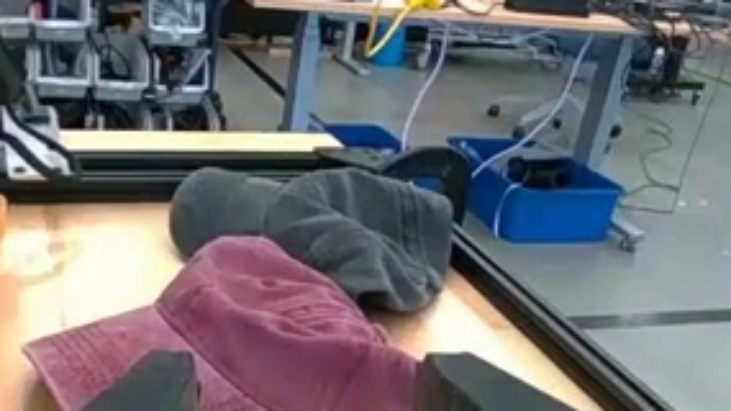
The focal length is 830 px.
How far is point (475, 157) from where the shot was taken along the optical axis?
3113 millimetres

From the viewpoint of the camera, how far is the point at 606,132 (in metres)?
3.278

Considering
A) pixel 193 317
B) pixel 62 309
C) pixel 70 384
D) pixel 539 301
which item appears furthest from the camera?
pixel 539 301

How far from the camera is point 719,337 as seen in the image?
250.8 centimetres

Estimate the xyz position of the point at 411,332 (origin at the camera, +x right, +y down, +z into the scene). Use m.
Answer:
(0.027, 0.082, 0.545)

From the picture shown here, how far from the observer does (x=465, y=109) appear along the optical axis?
3.905m

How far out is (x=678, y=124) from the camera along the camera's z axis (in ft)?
15.287

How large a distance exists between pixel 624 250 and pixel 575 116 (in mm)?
852

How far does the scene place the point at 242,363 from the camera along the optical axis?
15.69 inches

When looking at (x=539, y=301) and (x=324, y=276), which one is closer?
(x=324, y=276)

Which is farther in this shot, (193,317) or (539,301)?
(539,301)

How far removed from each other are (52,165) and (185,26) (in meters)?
1.625

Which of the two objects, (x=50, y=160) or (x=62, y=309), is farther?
(x=50, y=160)

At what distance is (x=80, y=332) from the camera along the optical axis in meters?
0.402

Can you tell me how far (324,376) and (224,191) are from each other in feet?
0.789

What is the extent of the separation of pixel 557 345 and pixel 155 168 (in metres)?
0.363

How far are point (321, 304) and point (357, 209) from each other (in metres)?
0.181

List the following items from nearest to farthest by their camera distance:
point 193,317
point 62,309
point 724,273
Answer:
point 193,317
point 62,309
point 724,273

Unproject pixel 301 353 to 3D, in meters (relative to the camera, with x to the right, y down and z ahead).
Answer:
(-0.033, 0.072, 0.402)

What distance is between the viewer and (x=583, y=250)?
2.921 metres

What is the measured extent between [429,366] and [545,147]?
3.220 metres

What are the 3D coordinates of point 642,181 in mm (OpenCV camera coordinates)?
(1134, -98, 3729)

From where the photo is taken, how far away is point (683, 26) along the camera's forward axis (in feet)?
9.538
